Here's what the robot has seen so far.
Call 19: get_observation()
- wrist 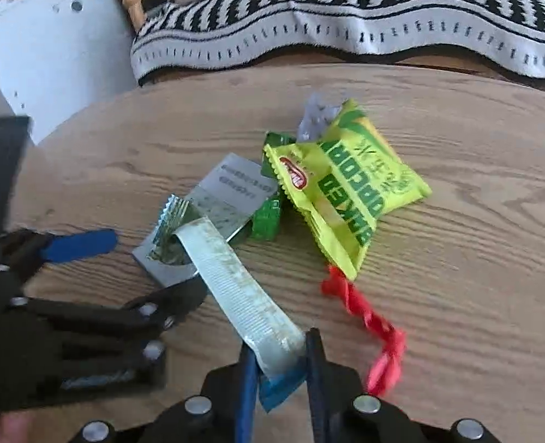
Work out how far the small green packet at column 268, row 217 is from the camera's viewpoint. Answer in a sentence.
From where the picture was taken, the small green packet at column 268, row 217 is about 192 mm away.
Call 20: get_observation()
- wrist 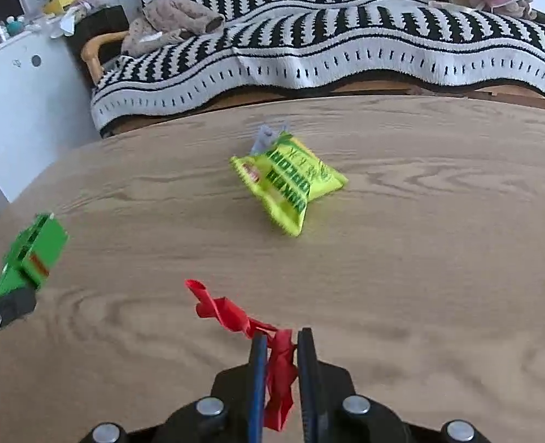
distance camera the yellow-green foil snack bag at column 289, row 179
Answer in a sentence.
The z-distance from the camera to the yellow-green foil snack bag at column 289, row 179 is 260 mm.
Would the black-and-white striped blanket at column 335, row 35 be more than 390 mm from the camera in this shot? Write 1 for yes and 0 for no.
1
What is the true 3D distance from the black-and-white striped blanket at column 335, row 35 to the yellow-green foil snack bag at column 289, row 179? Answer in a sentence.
Measured in 3D, the distance from the black-and-white striped blanket at column 335, row 35 to the yellow-green foil snack bag at column 289, row 179 is 756 mm.
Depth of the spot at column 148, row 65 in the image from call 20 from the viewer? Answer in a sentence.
Seen from the camera, the spot at column 148, row 65 in the image from call 20 lies at a depth of 1000 mm.
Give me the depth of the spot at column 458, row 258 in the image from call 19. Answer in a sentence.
The spot at column 458, row 258 in the image from call 19 is at a depth of 161 mm.
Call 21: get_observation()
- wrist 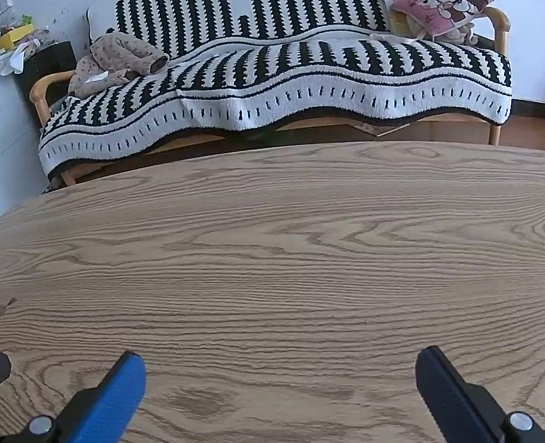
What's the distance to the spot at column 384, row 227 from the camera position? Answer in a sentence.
Seen from the camera, the spot at column 384, row 227 lies at a depth of 324 mm.
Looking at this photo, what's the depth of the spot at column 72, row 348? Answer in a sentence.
From the lens, the spot at column 72, row 348 is about 264 mm away.
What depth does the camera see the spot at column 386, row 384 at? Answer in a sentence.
Relative to the camera, the spot at column 386, row 384 sits at a depth of 200 mm.
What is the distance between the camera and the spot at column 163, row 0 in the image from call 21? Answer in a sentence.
The distance between the lens and the spot at column 163, row 0 in the image from call 21 is 1204 mm.
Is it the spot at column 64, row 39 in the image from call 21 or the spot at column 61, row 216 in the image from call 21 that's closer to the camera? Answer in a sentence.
For the spot at column 64, row 39 in the image from call 21 versus the spot at column 61, row 216 in the image from call 21, closer to the camera is the spot at column 61, row 216 in the image from call 21.
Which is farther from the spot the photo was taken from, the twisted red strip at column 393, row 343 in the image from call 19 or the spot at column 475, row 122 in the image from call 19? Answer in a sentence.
Out of the twisted red strip at column 393, row 343 in the image from call 19 and the spot at column 475, row 122 in the image from call 19, the one further from the camera is the spot at column 475, row 122 in the image from call 19.
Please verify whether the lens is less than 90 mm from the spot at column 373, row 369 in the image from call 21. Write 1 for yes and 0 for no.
0
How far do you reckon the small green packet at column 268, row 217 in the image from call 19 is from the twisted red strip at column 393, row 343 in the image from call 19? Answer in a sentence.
The segment joining the small green packet at column 268, row 217 in the image from call 19 and the twisted red strip at column 393, row 343 in the image from call 19 has a length of 98 mm.
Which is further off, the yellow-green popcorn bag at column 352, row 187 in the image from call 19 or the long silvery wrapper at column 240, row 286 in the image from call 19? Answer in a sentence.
Comparing how far the yellow-green popcorn bag at column 352, row 187 in the image from call 19 and the long silvery wrapper at column 240, row 286 in the image from call 19 are from the camera, the farther is the yellow-green popcorn bag.
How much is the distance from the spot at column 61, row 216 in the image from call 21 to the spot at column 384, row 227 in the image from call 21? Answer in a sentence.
The distance from the spot at column 61, row 216 in the image from call 21 to the spot at column 384, row 227 in the image from call 21 is 483 mm.
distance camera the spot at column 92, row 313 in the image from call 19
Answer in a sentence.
The image puts the spot at column 92, row 313 in the image from call 19 at a depth of 121 mm.
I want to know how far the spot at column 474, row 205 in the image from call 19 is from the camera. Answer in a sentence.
The spot at column 474, row 205 in the image from call 19 is at a depth of 183 mm.
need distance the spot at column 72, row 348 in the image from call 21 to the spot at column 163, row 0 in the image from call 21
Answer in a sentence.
Measured point to point, the spot at column 72, row 348 in the image from call 21 and the spot at column 163, row 0 in the image from call 21 are 1490 mm apart.
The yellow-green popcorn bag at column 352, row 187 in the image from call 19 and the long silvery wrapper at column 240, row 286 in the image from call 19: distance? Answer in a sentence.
Measured point to point, the yellow-green popcorn bag at column 352, row 187 in the image from call 19 and the long silvery wrapper at column 240, row 286 in the image from call 19 are 71 mm apart.
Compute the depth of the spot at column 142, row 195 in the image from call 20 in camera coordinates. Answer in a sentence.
The camera sees the spot at column 142, row 195 in the image from call 20 at a depth of 384 mm.
